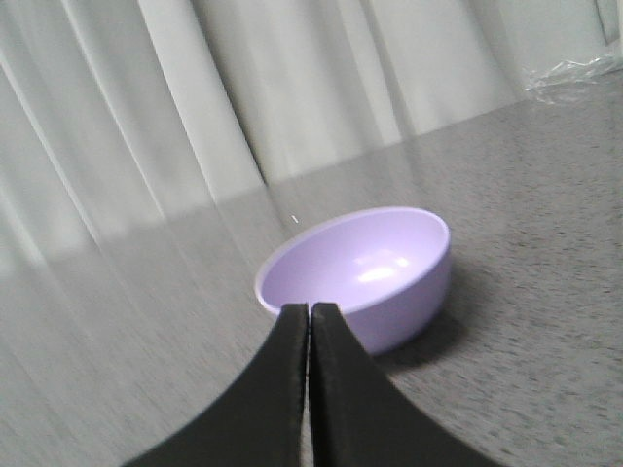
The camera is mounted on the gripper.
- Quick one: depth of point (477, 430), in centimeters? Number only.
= 23.9
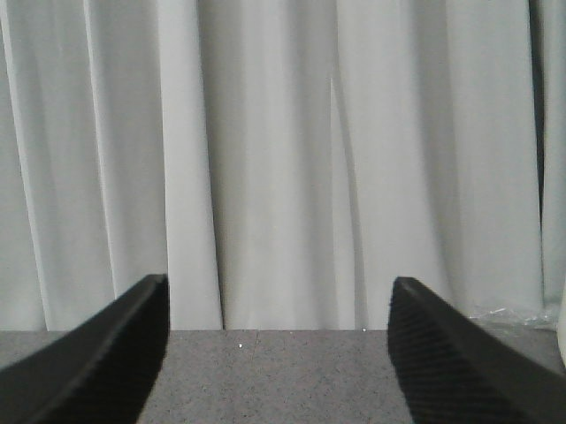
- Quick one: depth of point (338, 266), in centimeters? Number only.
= 77.5
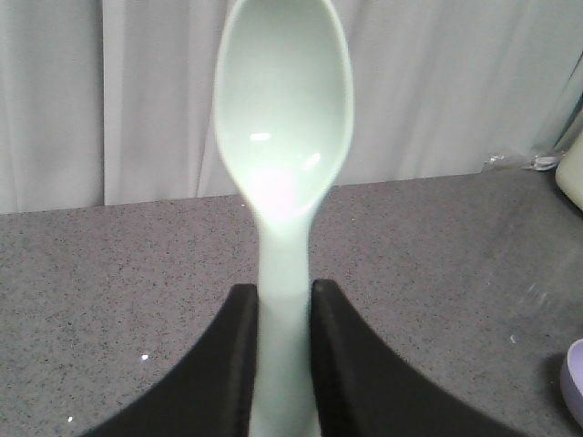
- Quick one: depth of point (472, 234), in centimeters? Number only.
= 77.4
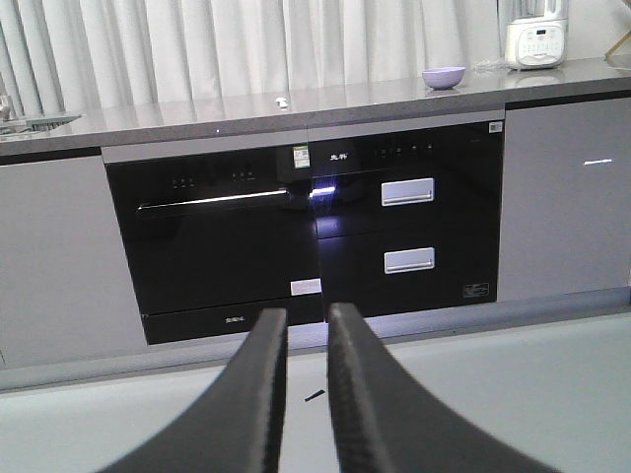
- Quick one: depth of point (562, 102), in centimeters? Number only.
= 145.0
